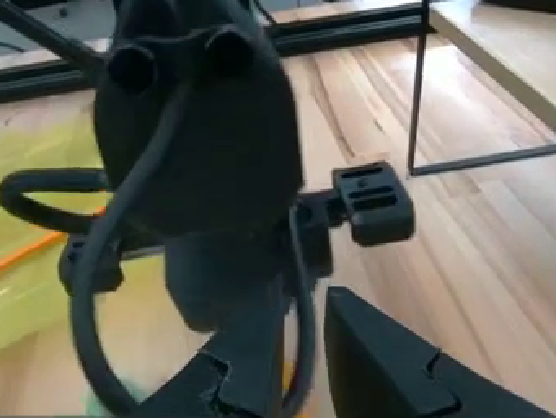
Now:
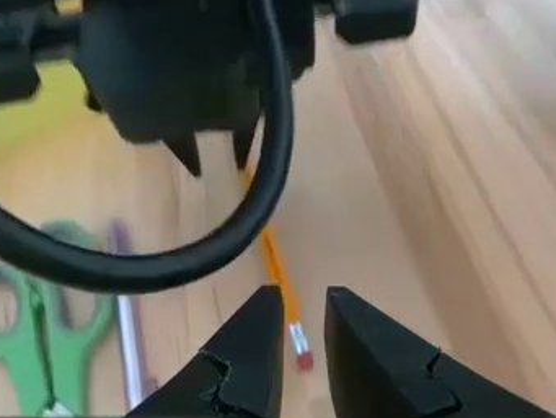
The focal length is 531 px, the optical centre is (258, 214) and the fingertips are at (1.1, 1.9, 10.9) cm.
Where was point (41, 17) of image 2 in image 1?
[124, 230]
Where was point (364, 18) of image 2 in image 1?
[372, 227]
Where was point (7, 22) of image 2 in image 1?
[101, 238]
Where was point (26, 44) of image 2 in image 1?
[115, 252]
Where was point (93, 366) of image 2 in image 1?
out of view
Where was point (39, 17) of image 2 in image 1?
[123, 230]
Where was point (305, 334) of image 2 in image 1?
out of view
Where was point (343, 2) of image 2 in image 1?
[355, 215]
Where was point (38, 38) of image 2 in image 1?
[122, 245]
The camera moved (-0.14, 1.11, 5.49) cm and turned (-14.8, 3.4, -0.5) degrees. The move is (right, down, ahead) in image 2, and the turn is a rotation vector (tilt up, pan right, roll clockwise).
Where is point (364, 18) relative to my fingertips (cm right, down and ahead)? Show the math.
Same point in image 1: (372, 227)
Lens distortion: small
With the camera's turn undone = (372, 227) rotated by (14.8, -3.4, 0.5) degrees = (342, 89)
Disparity in y = 89 - 18 = 71 px
Pixels from centre = 89 - 214 = -125 px
Depth = (focal length × move down - pixels from centre × move ahead) / disparity = (531 × 1.11 - (-125) × 5.49) / 71 = (589.41 - (-686.25)) / 71 = 1275.66 / 71 = 18.0 cm
Right of the camera = (x - centre x) × depth / focal length = (364 - 258) × 18.0 / 531 = 3.6 cm
Down from the camera = (y - centre y) × depth / focal length = (18 - 214) × 18.0 / 531 = -6.6 cm
From the fingertips = (right, down, depth) - fingertips = (3.6, -6.6, 18.0) - (1.1, 1.9, 10.9) = (2.5, -8.5, 7.1) cm
Would the fingertips close on that exact spot? no
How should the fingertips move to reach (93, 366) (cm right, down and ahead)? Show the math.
Same point in image 1: out of view, so can't triangulate
Estimated depth ≈ 23.1 cm
Right of the camera = (x - centre x) × depth / focal length = (93 - 258) × 23.1 / 531 = -7.2 cm
Down from the camera = (y - centre y) × depth / focal length = (366 - 214) × 23.1 / 531 = 6.6 cm
From the fingertips = (right, down, depth) - fingertips = (-7.2, 6.6, 23.1) - (1.1, 1.9, 10.9) = (-8.3, 4.7, 12.2) cm
Would the fingertips close on that exact spot? no
